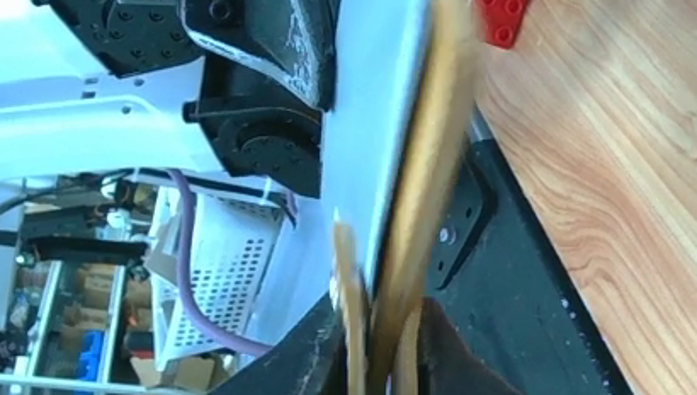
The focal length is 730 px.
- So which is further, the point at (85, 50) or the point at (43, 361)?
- The point at (43, 361)
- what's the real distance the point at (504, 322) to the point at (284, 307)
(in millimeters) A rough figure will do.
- 462 millimeters
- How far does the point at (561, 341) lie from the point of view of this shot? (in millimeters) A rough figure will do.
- 313 millimeters
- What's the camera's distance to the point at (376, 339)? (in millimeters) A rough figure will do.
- 115 millimeters
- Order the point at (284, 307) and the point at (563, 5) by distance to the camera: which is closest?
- The point at (563, 5)
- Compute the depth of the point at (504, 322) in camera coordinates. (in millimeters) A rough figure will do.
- 360 millimeters
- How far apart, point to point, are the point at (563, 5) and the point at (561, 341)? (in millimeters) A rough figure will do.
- 170 millimeters
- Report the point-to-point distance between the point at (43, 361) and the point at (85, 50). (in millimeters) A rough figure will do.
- 4290 millimeters
